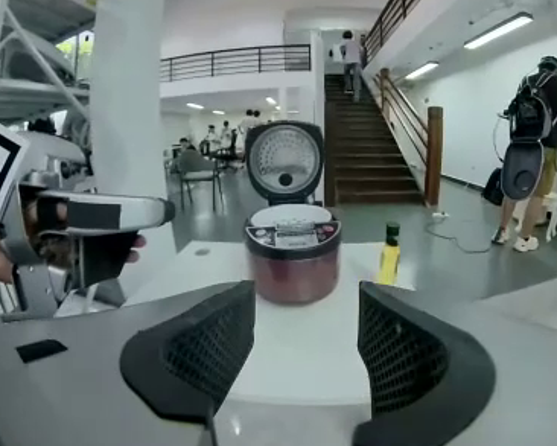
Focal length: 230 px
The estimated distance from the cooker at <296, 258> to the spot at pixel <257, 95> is 612 cm.
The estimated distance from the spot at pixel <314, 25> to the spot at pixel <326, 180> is 500 cm.
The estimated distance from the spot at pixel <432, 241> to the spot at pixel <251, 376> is 203 cm.
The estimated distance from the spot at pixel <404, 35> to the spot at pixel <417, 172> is 223 cm.
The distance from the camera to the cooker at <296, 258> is 48 cm.
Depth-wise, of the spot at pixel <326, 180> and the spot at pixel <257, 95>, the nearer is the spot at pixel <326, 180>.
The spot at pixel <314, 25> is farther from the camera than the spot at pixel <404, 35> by 207 cm.
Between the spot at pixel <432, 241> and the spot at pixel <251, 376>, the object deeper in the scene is the spot at pixel <432, 241>.
